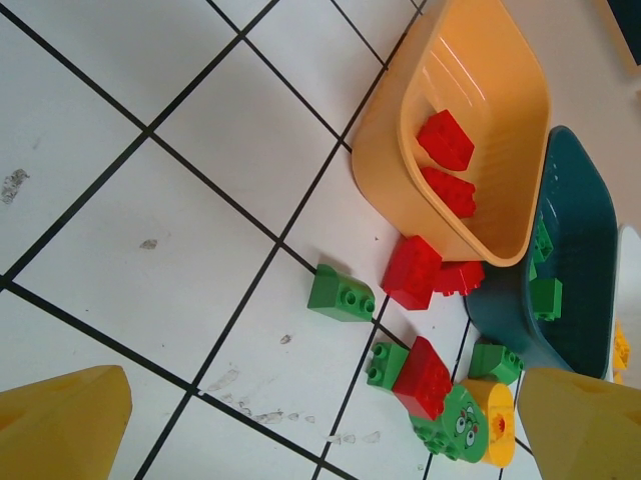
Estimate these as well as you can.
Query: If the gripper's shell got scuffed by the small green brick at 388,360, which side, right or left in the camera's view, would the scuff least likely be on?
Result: Left
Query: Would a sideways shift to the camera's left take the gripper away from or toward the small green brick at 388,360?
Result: Away from
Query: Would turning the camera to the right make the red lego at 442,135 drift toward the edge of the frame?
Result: No
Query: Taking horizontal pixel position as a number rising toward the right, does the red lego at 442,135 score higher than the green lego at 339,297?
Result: Yes
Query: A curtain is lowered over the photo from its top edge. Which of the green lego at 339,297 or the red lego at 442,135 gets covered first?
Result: The red lego
